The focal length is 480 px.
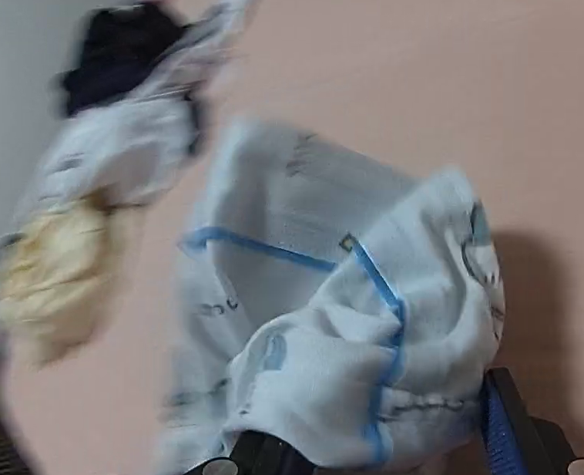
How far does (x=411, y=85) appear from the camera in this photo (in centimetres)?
21.0

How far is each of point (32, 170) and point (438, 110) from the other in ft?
6.566

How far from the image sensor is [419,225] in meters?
0.110

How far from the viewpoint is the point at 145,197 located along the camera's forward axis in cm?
42.9

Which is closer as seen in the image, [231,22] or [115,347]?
[115,347]

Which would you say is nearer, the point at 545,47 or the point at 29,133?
the point at 545,47

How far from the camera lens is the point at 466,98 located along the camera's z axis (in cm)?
17.8

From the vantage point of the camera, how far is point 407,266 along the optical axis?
0.108 metres

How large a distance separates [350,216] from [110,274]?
350 mm

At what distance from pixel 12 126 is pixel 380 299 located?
2.113m

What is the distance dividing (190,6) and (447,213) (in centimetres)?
87.4

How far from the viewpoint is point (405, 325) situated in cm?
10.1

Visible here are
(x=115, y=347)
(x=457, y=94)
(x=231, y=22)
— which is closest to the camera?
(x=457, y=94)

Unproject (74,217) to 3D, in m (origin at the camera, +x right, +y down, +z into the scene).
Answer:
(-0.215, -0.021, 0.433)

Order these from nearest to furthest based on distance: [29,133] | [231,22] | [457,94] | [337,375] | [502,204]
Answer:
[337,375], [502,204], [457,94], [231,22], [29,133]

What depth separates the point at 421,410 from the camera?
95 mm

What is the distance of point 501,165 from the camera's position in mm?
151

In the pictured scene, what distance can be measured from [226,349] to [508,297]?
0.082 meters

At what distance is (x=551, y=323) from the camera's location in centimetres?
11.4

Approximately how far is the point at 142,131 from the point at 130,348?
19.6cm

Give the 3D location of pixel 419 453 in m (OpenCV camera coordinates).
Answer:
(0.026, 0.047, 0.093)

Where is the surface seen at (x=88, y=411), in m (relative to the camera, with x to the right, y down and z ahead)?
(-0.179, 0.140, 0.362)

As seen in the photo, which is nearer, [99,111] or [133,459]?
[133,459]
